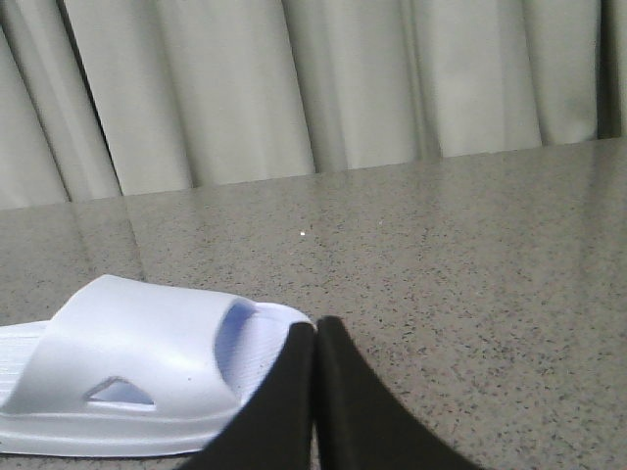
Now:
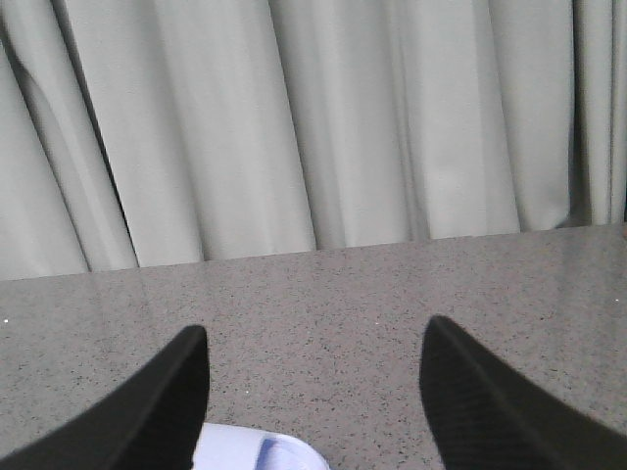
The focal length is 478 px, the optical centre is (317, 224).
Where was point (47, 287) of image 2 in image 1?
[22, 215]
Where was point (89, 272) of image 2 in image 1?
[69, 202]
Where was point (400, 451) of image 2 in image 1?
[406, 324]
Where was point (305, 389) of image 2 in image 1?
[295, 278]
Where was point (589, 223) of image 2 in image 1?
[618, 135]
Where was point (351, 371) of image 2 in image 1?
[349, 261]
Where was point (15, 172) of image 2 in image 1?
out of view
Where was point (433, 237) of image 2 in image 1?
[445, 155]
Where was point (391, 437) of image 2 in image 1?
[395, 312]
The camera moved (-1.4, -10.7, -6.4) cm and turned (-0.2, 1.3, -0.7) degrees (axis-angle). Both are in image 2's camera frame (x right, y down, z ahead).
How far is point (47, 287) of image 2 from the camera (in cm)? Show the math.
Match in image 1: (22, 215)
Lens distortion: small
Corrected for the turn = (22, 215) rotated by (0.2, -1.3, 0.7) degrees = (7, 209)
Disparity in y = 209 − 287 = -78 px
Pixels from centre = 209 − 224 = -15 px
Depth = (focal length × move down − pixels from centre × move ahead) ÷ disparity = (478 × (-10.7) − (-15) × (-6.4)) ÷ (-78) = (-5114.6 − 96) ÷ (-78) = -5210.6 ÷ (-78) = 66.8 cm
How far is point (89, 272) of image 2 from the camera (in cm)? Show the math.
Match in image 1: (69, 202)
Lens distortion: small
Corrected for the turn = (69, 202) rotated by (0.2, -1.3, 0.7) degrees = (55, 197)
Disparity in y = 197 − 272 = -75 px
Pixels from centre = 197 − 224 = -27 px
Depth = (focal length × move down − pixels from centre × move ahead) ÷ disparity = (478 × (-10.7) − (-27) × (-6.4)) ÷ (-75) = (-5114.6 − 172.8) ÷ (-75) = -5287.4 ÷ (-75) = 70.5 cm
